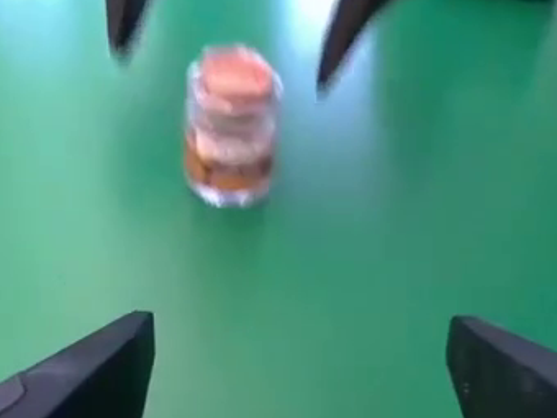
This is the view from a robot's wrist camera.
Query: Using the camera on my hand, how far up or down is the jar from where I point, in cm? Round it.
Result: 3 centimeters up.
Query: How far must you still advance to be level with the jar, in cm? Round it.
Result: 11 centimeters.
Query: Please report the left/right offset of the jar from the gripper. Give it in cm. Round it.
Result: 2 centimeters to the left.
